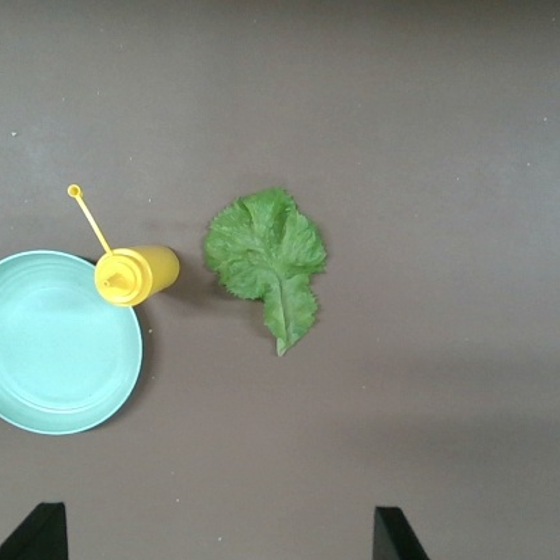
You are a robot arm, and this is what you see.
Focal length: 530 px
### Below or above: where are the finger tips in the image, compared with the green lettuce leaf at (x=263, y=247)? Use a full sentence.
In the image, the finger tips are below the green lettuce leaf at (x=263, y=247).

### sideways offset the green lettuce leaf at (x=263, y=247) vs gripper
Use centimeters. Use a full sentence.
Lining my fingers up with the green lettuce leaf at (x=263, y=247) takes a sideways move of 1.9cm to the right.

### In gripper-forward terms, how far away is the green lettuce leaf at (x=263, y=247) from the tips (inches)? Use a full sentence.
The forward offset of the green lettuce leaf at (x=263, y=247) from the gripper's fingertips along the tool axis is 15.4in.

